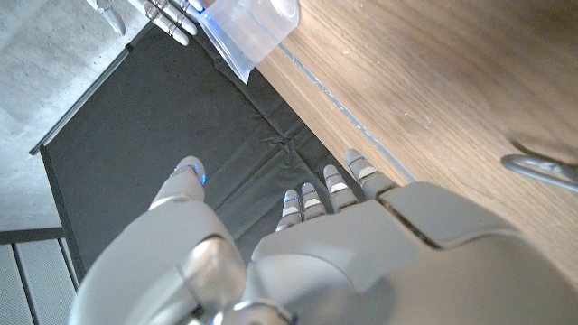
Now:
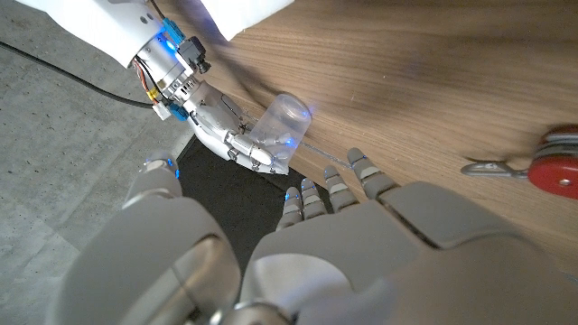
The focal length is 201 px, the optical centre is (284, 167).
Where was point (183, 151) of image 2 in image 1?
[148, 26]
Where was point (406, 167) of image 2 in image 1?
[413, 129]
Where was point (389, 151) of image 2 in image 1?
[402, 100]
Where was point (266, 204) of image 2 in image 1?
[238, 123]
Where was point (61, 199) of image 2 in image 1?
out of view
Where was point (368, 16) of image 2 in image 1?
out of view
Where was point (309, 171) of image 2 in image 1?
[293, 99]
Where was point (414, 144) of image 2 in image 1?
[446, 101]
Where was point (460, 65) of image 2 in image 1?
out of view
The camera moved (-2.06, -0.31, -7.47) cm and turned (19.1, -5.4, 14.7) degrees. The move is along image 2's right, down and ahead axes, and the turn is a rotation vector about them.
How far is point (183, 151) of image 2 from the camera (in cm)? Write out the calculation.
Match in image 1: (148, 26)
Lens distortion: small, but non-square pixels can throw off triangulation
Estimated depth ~ 103.3 cm
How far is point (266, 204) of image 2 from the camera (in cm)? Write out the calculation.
Match in image 1: (238, 123)
Lens distortion: small
Corrected for the turn = (238, 123) rotated by (-19.1, 5.4, -14.7) degrees = (257, 201)
Disparity in x = 257 - 266 = -9 px, too small to triangulate
Estimated depth ~ 71.9 cm
